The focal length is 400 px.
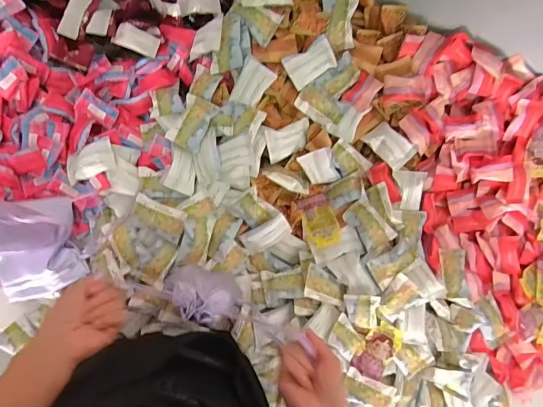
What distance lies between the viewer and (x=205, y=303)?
0.494m

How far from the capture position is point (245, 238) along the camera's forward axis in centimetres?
60.1

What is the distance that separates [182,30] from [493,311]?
647mm

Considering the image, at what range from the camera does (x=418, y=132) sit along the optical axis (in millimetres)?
627

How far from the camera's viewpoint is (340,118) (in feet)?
1.967

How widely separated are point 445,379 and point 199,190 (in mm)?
506

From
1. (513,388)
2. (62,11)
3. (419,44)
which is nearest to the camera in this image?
(62,11)

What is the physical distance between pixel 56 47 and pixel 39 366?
42.9 centimetres

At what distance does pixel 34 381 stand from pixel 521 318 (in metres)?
0.694

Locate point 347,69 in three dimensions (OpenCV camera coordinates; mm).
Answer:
(115, -203, 612)

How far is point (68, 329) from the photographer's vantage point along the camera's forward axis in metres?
0.403

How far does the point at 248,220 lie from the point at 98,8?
376 mm

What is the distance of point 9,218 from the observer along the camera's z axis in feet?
1.471

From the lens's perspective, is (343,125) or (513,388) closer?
(343,125)

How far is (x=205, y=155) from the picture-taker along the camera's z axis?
0.557 meters

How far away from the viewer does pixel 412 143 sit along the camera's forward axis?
625mm

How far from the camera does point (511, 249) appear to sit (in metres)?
0.666

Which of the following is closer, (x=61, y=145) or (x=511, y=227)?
(x=61, y=145)

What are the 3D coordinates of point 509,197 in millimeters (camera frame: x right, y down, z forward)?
(366, -9, 636)

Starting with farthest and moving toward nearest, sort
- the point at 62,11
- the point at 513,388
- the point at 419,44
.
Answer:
1. the point at 513,388
2. the point at 419,44
3. the point at 62,11

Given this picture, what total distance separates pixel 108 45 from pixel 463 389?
76.5cm

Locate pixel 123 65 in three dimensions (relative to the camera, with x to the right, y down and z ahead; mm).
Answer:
(-223, -209, 587)
